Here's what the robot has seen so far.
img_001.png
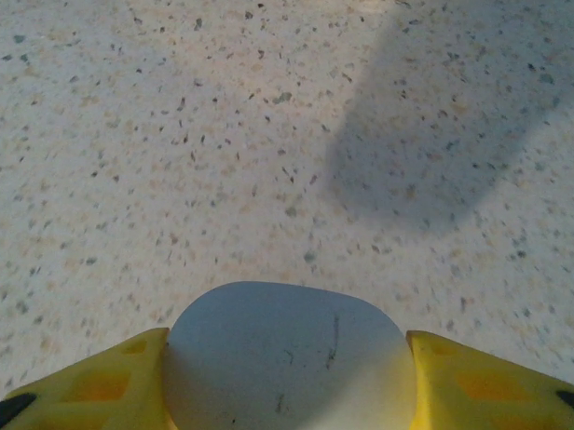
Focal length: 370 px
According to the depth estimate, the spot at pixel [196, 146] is 13.6 centimetres from the camera.
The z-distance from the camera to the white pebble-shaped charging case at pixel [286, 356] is 7.7 centimetres.
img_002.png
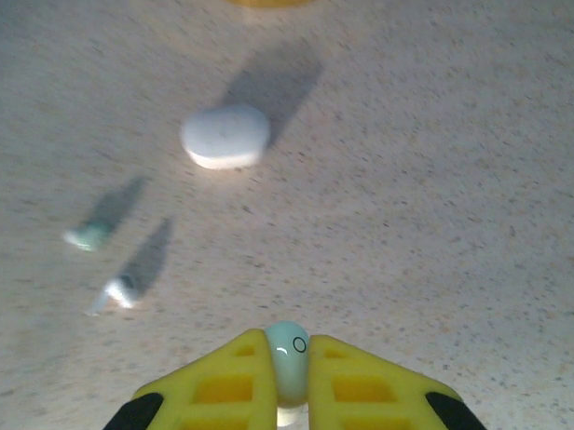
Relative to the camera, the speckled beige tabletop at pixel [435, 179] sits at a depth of 27.0 centimetres.
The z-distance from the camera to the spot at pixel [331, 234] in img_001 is 13.0 centimetres.
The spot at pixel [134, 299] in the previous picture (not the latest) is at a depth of 12.7 centimetres.
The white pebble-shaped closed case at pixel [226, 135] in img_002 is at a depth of 24.5 centimetres.
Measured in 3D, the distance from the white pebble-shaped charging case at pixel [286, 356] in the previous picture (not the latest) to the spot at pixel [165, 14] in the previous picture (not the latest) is 14.0 centimetres.
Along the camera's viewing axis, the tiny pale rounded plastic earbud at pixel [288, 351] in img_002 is 8.5 centimetres out.
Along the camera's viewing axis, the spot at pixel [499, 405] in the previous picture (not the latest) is 5.8 centimetres out.
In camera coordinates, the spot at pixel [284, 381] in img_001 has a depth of 7.6 centimetres.
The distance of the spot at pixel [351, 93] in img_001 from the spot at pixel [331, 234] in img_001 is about 5.5 centimetres.
